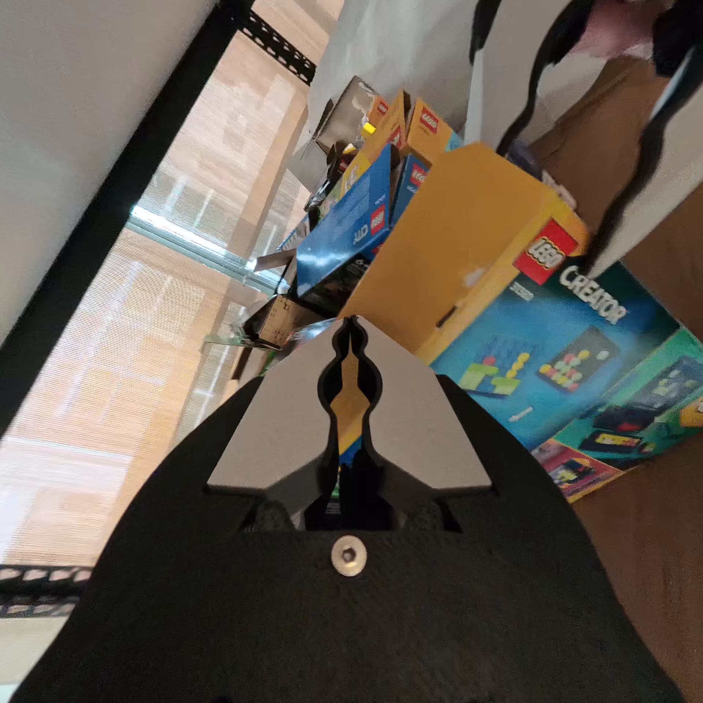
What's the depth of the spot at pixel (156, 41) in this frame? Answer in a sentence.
The spot at pixel (156, 41) lies at roughly 511 mm from the camera.
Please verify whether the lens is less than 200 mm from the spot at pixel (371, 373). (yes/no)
yes
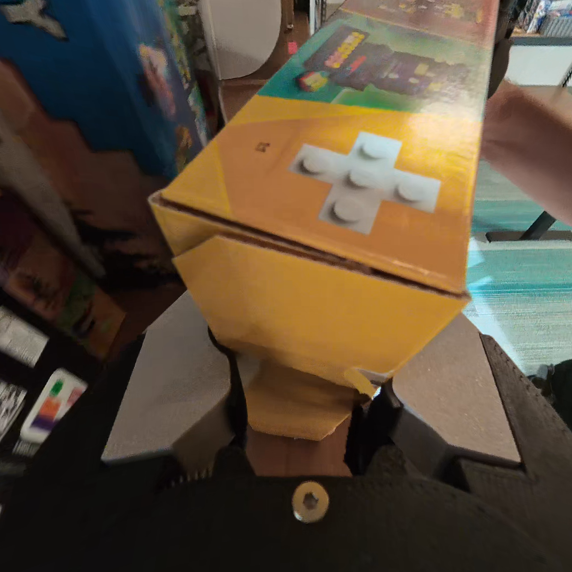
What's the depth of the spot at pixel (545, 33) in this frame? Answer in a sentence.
The spot at pixel (545, 33) lies at roughly 2010 mm from the camera.
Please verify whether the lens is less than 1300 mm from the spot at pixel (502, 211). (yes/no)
no
